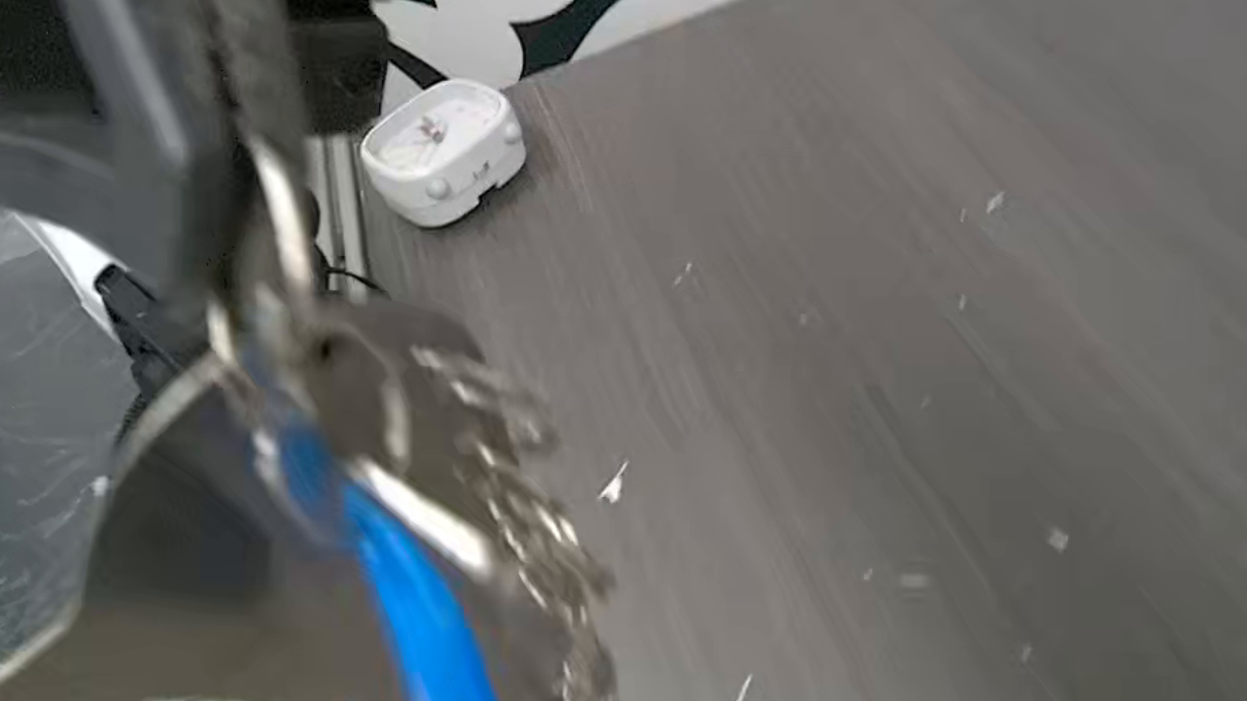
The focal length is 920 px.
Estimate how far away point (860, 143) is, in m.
0.533
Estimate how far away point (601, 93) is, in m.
0.625
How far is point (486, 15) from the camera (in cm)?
71.0
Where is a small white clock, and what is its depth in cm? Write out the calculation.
Pixel: (444, 149)
Endpoints: (376, 193), (516, 112)
Span in pixels = √((516 − 376)² + (193 − 112)²) = 162 px
True span ≈ 9.7 cm
Depth = focal length × true span / span in pixels = 920 × 9.7 / 162 = 55.1 cm
